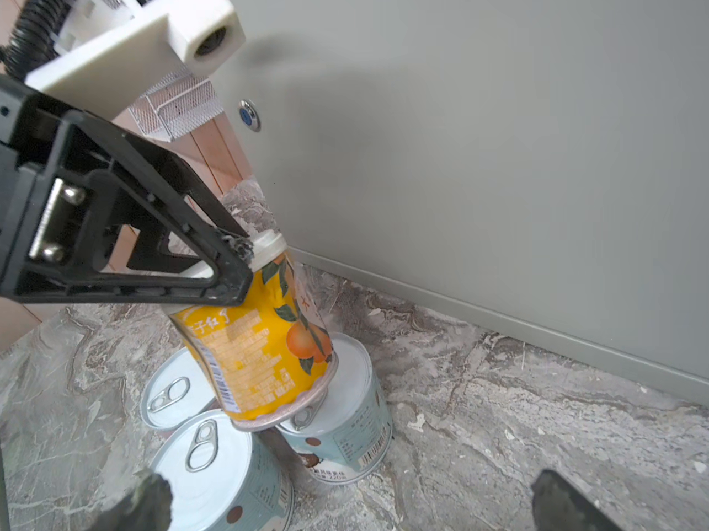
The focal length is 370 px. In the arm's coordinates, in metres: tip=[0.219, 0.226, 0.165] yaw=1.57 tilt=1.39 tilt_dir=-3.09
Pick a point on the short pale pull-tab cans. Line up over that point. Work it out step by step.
Short pale pull-tab cans: at (210, 472)
Going straight down, the gripper lands: below the image
Gap right in the image ≈ -0.112 m
Gap up in the image ≈ 0.067 m
Image right, in the arm's axes = (cos(yaw), sin(yaw)) = (cos(1.57), sin(1.57)) = (0.001, 1.000)
Image up, in the arm's axes = (-sin(yaw), cos(yaw)) = (-1.000, 0.001)
Move = gap right × image right + gap up × image up = -0.112 × (0.001, 1.000) + 0.067 × (-1.000, 0.001) = (-0.067, -0.112) m
Target = tip + move = (0.219, 0.226) + (-0.067, -0.112) = (0.152, 0.114) m
Length of the move = √((-0.067)² + (-0.112)²) = 0.131 m
Lined up before moving (within 0.02 m)? 0.131 ≥ 0.02, so no
